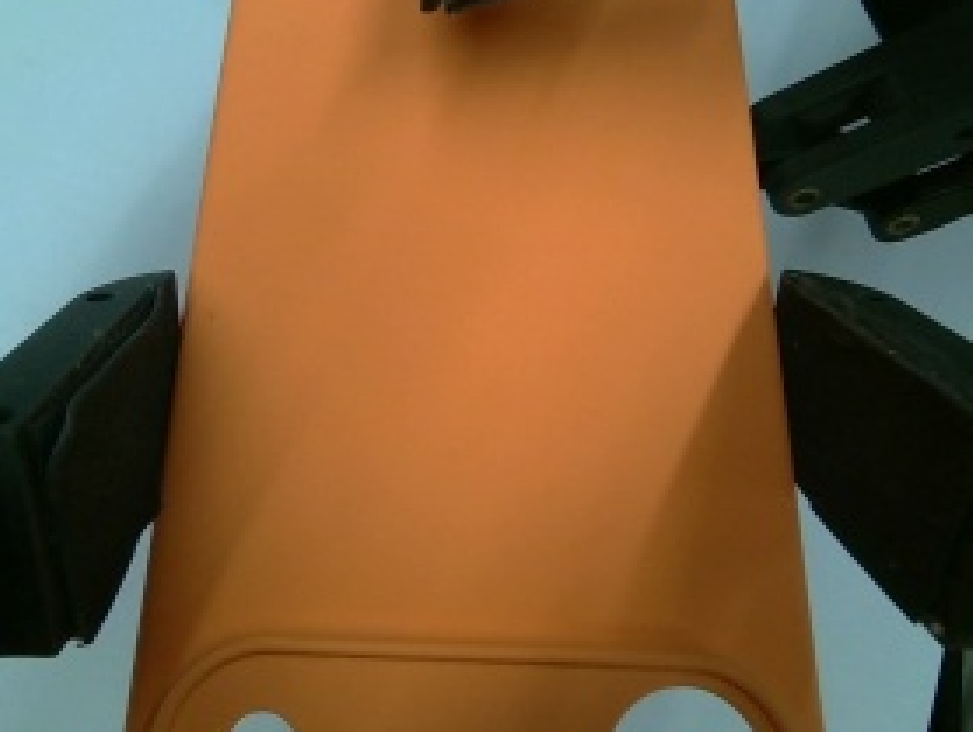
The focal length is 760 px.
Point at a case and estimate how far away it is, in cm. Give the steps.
Pixel: (474, 330)
Edges: (187, 318), (771, 318)
Size in the image = 771 − 187 = 584 px
Real size ≈ 6.7 cm
Distance = focal length × real size ÷ size in the image = 760 × 6.7 ÷ 584 = 8.7 cm
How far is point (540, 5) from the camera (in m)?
0.101
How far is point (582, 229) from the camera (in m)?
0.091
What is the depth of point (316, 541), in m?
0.079
